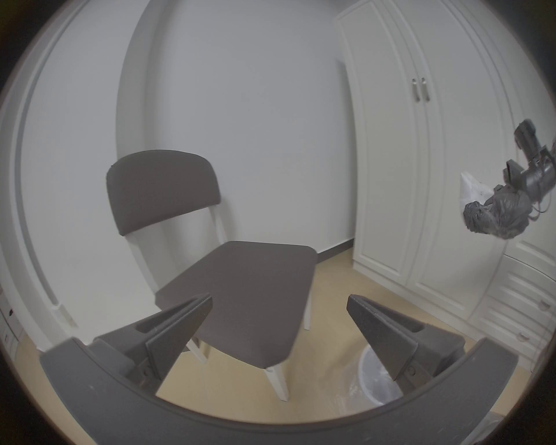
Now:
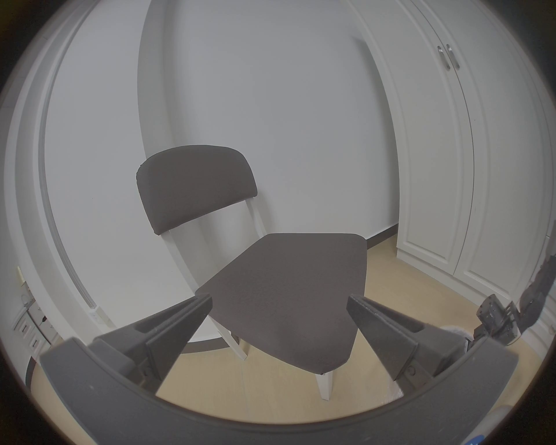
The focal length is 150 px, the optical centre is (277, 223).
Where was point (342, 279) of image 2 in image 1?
[290, 286]
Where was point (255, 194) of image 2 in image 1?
[219, 201]
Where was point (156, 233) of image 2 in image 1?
[121, 234]
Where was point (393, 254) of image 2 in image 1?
[349, 265]
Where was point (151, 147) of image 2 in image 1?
[123, 146]
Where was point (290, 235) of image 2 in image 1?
[249, 243]
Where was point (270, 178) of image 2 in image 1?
[236, 188]
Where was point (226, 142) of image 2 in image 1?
[197, 148]
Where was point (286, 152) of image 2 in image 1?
[253, 164]
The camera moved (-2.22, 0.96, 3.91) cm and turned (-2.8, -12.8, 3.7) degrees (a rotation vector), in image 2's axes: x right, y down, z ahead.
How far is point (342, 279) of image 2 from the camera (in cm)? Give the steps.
Same point in image 1: (290, 286)
Lens distortion: too large to triangulate
Estimated depth ≈ 27.7 cm
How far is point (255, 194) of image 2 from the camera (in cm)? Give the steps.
Same point in image 1: (219, 201)
Lens distortion: small
With the camera's turn undone = (219, 201) rotated by (2.8, 12.8, -3.7) degrees = (253, 198)
Parallax in y = 198 - 194 = 4 px, too small to triangulate
Estimated depth ≈ 57.2 cm
